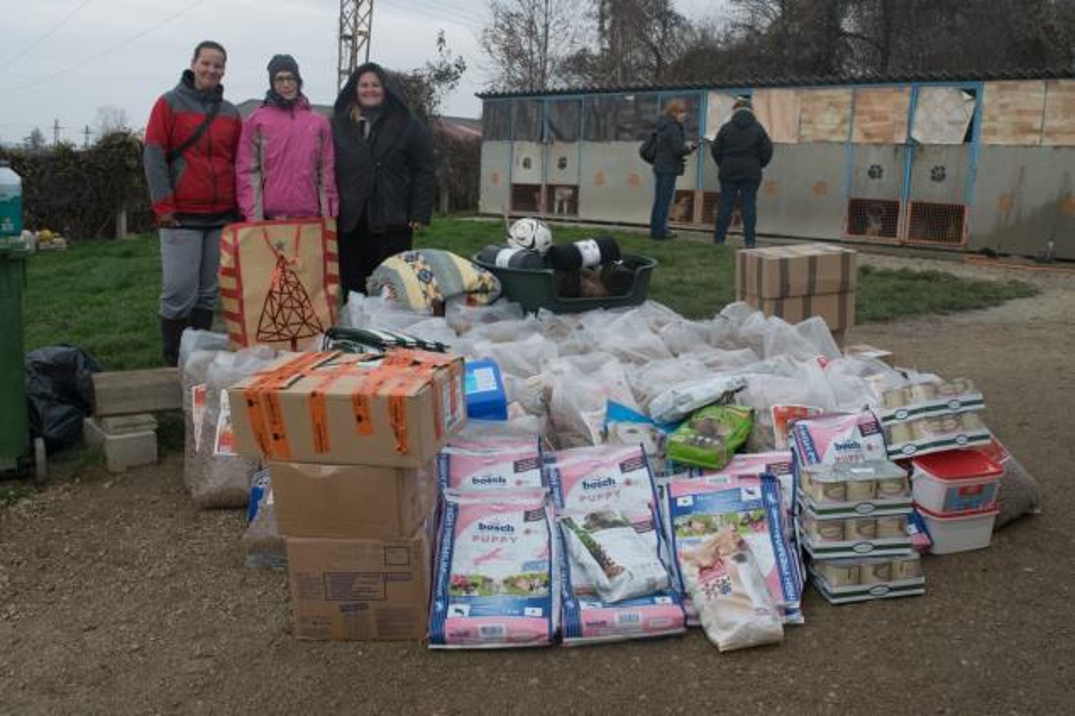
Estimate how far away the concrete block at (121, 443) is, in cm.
423.8
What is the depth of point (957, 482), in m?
3.291
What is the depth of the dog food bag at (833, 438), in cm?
343.2
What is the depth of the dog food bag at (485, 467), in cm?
333.8
